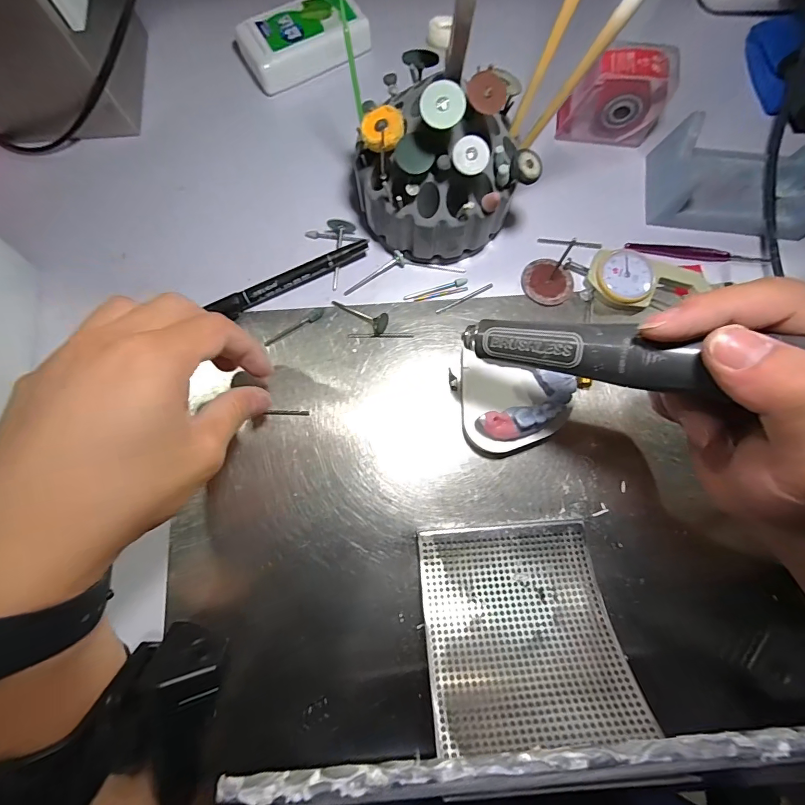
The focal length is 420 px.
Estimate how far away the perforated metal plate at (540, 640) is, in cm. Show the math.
Edge pixels: (529, 522), (551, 749)
True size across the line of sight ≈ 11.9 cm
Apparent size = √((551 − 529)² + (749 − 522)²) = 228 px
Depth = focal length × true size ÷ apparent size = 420 × 11.9 ÷ 228 = 21.9 cm
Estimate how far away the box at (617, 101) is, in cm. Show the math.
Edge pixels: (555, 137), (677, 49)
True size across the line of sight ≈ 10.6 cm
Apparent size = √((677 − 555)² + (137 − 49)²) = 150 px
Depth = focal length × true size ÷ apparent size = 420 × 10.6 ÷ 150 = 29.7 cm
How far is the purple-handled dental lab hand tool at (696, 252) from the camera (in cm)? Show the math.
Edge pixels: (625, 247), (768, 260)
True size across the line of sight ≈ 9.8 cm
Apparent size = √((768 − 625)² + (260 − 247)²) = 144 px
Depth = focal length × true size ÷ apparent size = 420 × 9.8 ÷ 144 = 28.6 cm
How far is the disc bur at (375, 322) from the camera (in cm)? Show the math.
Edge pixels: (331, 303), (388, 316)
True size across the line of sight ≈ 4.0 cm
Apparent size = √((388 − 331)² + (316 − 303)²) = 58 px
Depth = focal length × true size ÷ apparent size = 420 × 4.0 ÷ 58 = 29.0 cm
